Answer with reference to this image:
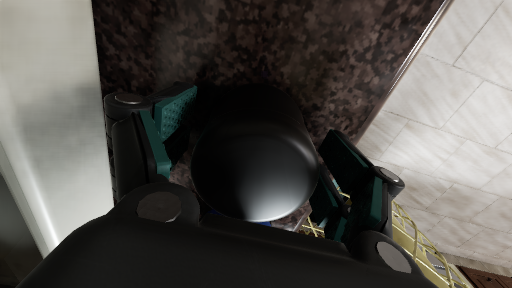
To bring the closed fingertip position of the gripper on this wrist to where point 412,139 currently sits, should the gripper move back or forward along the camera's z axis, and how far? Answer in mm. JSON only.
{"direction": "forward", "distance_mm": 1008}

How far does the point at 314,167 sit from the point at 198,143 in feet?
0.19

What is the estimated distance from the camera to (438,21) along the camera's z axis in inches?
4.45

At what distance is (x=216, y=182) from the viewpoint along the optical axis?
0.298 feet

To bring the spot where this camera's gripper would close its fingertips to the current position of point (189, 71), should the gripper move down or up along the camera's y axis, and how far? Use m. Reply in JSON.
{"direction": "up", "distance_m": 0.051}

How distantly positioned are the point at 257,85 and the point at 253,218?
0.09 meters

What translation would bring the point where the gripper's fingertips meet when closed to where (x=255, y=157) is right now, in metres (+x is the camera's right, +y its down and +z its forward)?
(0.000, 0.006, -0.046)

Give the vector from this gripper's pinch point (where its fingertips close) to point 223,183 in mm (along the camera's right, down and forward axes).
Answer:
(-17, 20, -38)

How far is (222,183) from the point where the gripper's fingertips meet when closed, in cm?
4.6

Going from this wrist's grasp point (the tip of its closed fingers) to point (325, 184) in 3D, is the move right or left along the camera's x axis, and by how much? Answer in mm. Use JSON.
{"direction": "right", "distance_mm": 47}

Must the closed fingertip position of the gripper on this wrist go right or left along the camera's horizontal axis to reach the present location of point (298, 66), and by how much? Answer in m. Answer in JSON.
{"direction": "right", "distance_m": 0.029}

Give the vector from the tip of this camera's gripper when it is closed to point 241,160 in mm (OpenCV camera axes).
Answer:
(-7, 8, -45)

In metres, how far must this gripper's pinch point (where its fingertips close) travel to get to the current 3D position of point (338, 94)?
0.07

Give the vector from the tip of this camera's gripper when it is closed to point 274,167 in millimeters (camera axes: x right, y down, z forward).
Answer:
(9, 11, -44)

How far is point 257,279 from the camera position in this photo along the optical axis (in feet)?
0.10

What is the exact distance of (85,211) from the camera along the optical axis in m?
0.12

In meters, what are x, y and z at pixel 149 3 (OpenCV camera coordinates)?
(-0.064, -0.085, 0.109)

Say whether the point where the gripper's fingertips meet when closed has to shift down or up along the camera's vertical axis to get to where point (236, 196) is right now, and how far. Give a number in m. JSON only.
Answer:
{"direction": "down", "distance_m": 0.028}

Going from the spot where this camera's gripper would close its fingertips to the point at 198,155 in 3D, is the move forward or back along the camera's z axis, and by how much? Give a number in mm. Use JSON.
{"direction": "back", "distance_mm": 44}

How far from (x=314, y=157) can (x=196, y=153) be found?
2.21 inches
